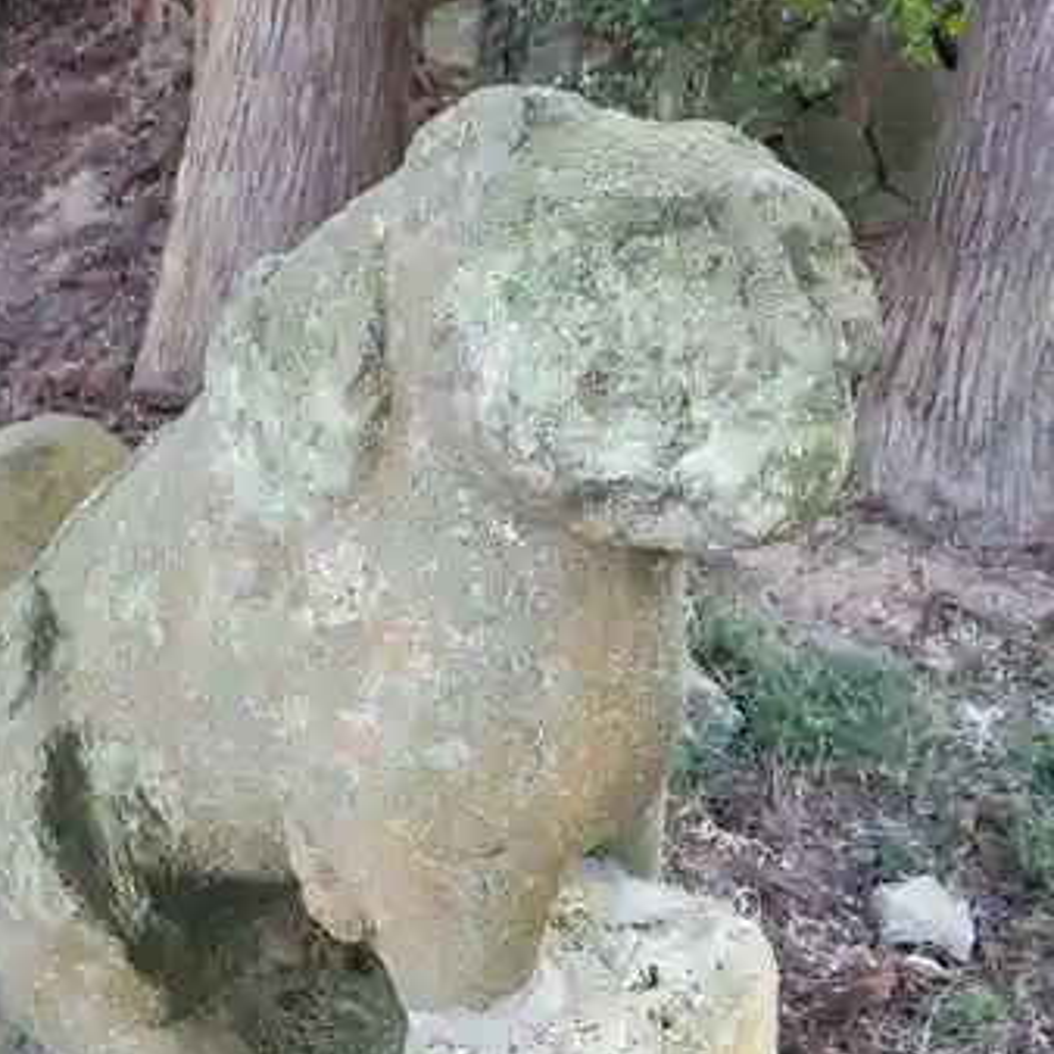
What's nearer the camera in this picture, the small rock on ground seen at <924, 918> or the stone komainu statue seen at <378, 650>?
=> The stone komainu statue.
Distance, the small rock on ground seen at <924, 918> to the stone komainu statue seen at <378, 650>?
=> 135.9 centimeters.
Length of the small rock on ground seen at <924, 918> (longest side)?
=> 10.3 centimeters.
